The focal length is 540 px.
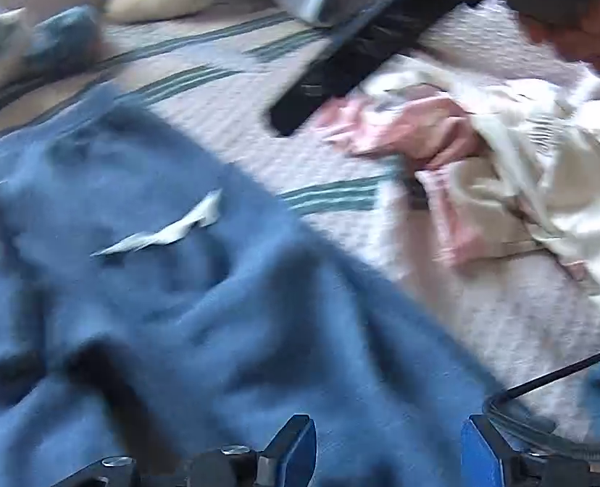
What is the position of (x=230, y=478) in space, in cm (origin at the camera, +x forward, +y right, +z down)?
(8.8, -1.3, 4.0)

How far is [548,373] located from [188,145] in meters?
0.241

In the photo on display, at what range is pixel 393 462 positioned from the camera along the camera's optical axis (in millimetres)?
177

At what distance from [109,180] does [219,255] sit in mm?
84

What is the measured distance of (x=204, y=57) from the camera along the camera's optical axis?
0.405m

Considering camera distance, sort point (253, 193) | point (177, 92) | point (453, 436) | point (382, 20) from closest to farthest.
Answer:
point (382, 20) < point (453, 436) < point (253, 193) < point (177, 92)

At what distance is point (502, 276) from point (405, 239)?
0.189 ft

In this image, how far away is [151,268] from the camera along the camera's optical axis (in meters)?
0.255

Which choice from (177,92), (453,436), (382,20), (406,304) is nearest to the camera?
(382,20)

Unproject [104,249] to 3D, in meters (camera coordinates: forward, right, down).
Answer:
(0.258, -0.097, 0.001)

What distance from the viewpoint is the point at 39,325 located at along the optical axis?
20.5 centimetres

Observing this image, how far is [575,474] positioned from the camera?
8.0cm

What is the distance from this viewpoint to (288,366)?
0.214 m

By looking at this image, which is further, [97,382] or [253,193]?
[253,193]

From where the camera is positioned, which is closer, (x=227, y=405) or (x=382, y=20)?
(x=382, y=20)

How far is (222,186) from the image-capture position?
0.972 feet

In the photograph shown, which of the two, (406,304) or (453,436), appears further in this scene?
(406,304)

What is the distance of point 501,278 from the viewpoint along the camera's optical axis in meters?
0.273

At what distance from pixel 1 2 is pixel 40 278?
366 millimetres

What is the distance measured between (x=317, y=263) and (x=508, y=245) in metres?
0.109

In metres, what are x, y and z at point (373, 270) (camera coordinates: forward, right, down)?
(0.248, 0.034, 0.013)

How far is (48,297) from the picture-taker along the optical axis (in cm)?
21.6

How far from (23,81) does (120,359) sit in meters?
0.294
